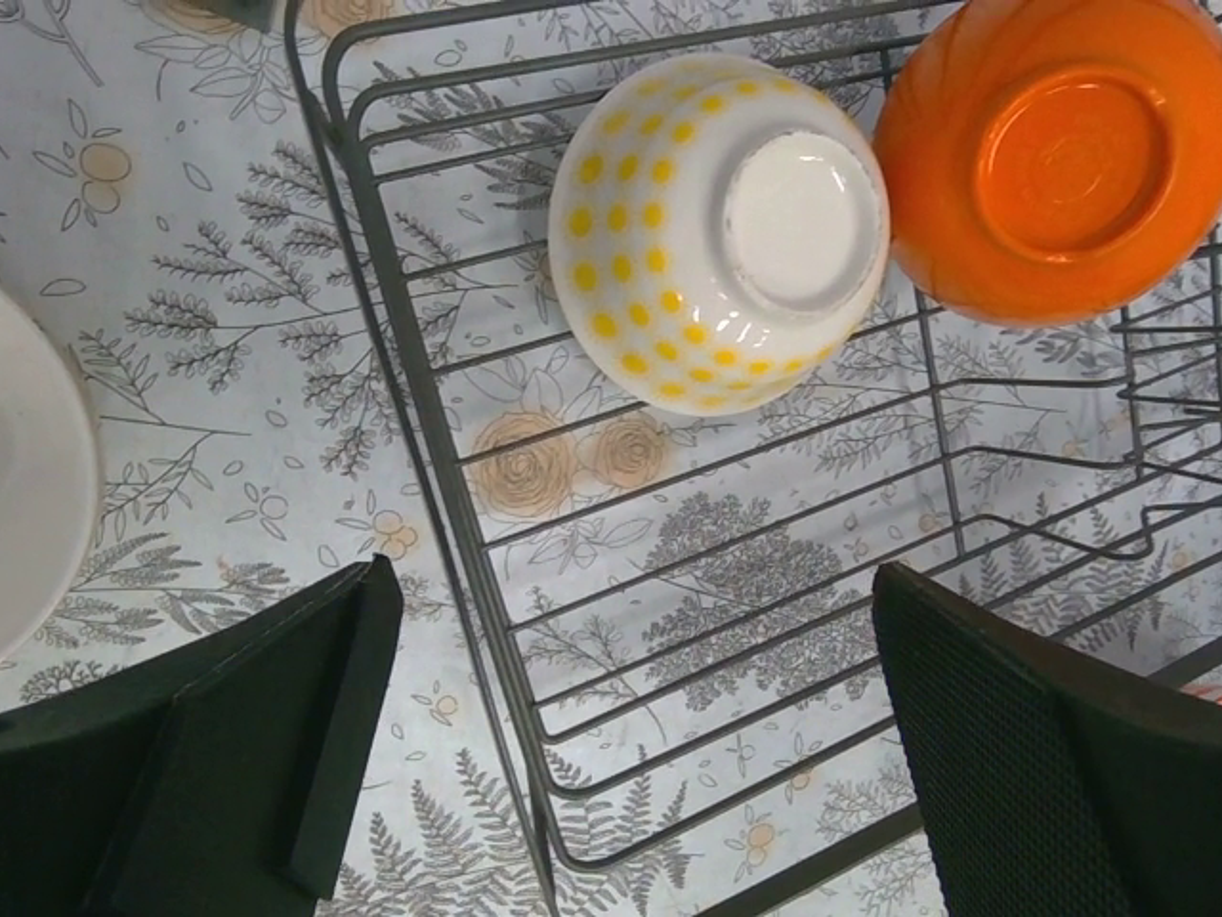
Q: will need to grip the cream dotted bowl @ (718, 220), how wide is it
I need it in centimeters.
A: The real-world width of the cream dotted bowl @ (718, 220) is close to 10.5 cm.
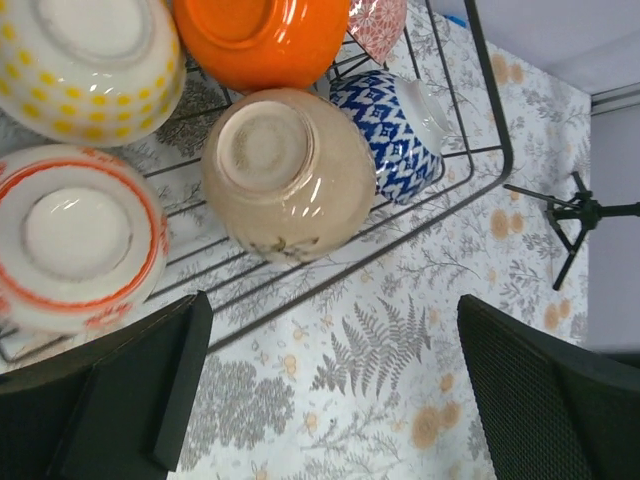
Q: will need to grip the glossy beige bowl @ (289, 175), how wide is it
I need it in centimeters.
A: The real-world width of the glossy beige bowl @ (289, 175) is close to 9.8 cm.
